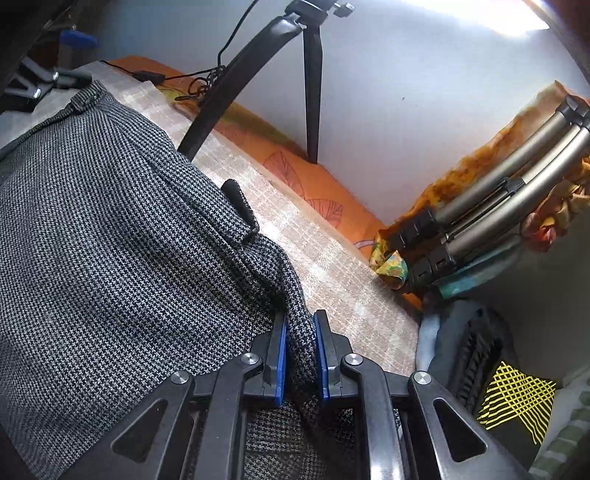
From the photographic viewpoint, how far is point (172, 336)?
92 millimetres

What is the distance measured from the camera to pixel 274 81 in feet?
0.66

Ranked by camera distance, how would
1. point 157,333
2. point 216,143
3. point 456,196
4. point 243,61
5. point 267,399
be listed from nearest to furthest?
point 267,399 → point 157,333 → point 243,61 → point 456,196 → point 216,143

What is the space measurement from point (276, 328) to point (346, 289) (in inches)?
3.71

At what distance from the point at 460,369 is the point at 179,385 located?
17.0 cm

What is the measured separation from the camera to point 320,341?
0.302ft

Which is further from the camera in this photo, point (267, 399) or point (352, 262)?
point (352, 262)

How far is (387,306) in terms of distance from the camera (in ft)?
0.62

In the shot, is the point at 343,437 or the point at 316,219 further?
the point at 316,219

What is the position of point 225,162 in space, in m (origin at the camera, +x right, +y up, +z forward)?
(-0.062, 0.082, 0.184)

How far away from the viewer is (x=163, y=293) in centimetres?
9.7

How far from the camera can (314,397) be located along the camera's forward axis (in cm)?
9.1

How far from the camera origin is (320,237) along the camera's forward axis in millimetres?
192

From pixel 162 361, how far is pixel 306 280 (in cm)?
11.0

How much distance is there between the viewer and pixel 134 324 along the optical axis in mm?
85

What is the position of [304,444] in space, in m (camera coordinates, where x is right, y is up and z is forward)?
(0.004, -0.093, 0.085)

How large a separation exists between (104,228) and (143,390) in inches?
3.38

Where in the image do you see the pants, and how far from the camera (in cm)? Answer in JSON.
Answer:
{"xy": [111, 240], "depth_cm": 9.3}

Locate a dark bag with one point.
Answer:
(516, 399)
